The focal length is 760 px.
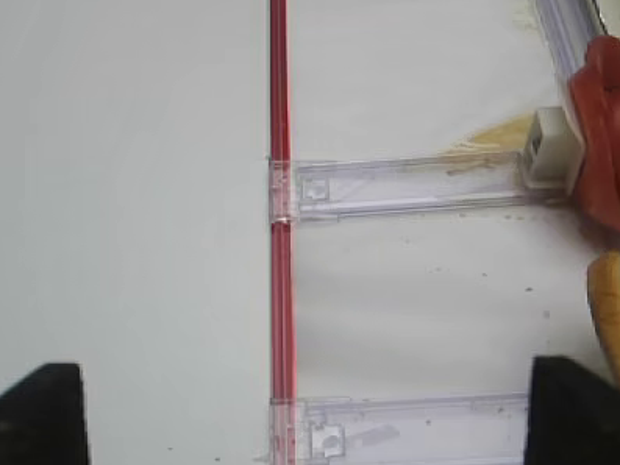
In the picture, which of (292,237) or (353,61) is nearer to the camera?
(292,237)

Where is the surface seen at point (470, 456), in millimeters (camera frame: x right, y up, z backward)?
(68, -95, -327)

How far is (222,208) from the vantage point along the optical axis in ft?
1.345

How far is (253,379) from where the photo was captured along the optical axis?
354 mm

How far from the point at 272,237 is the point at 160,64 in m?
0.152

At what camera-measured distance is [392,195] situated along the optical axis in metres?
0.405

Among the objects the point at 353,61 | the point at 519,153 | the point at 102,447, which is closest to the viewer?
the point at 102,447

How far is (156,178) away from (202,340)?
4.18 inches

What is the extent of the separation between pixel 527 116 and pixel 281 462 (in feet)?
0.763

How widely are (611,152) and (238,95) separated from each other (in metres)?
0.214

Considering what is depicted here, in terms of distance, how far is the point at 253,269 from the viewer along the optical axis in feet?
1.270

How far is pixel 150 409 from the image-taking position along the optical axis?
13.80 inches

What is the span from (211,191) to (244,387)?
0.384 ft

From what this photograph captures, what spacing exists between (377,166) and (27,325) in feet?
0.653

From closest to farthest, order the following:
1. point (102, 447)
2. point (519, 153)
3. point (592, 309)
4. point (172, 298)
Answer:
point (592, 309), point (102, 447), point (172, 298), point (519, 153)

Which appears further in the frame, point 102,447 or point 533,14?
point 533,14

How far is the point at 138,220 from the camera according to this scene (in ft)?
1.345

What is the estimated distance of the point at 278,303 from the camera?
1.229ft

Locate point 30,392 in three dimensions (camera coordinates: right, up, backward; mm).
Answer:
(-38, -22, -103)

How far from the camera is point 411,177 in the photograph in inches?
16.19

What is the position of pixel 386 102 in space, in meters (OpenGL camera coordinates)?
(0.044, 0.075, -0.443)

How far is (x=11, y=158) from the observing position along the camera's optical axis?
44.2 centimetres

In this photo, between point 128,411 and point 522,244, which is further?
point 522,244
